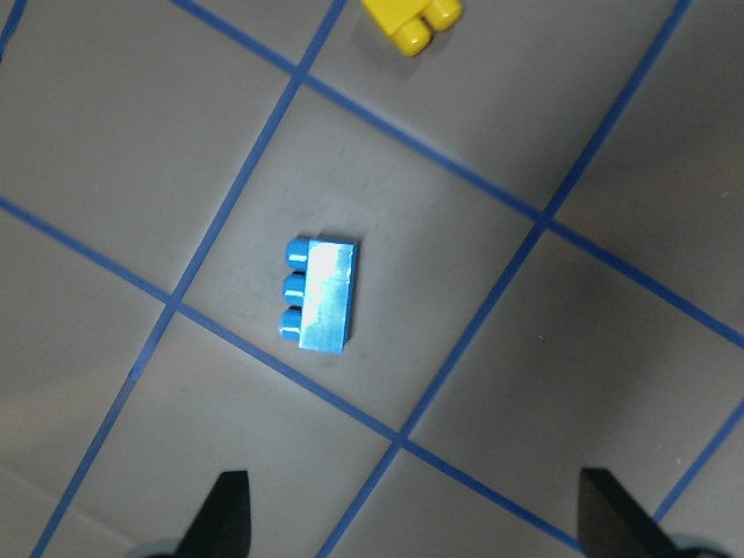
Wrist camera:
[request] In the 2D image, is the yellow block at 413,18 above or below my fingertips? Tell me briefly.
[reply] In the 2D image, the yellow block at 413,18 is above the fingertips.
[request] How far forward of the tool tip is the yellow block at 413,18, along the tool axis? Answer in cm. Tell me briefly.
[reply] 28.4cm ahead.
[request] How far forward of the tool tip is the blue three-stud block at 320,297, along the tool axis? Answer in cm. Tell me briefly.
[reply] 28.5cm ahead.
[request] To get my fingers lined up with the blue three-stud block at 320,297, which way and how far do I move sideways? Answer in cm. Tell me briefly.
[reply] 6.0cm left to line up with the blue three-stud block at 320,297.
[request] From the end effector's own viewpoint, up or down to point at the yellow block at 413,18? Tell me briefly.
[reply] Move the hand up.
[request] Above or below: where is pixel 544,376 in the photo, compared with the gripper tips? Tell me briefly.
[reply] In the photo, pixel 544,376 is above the gripper tips.
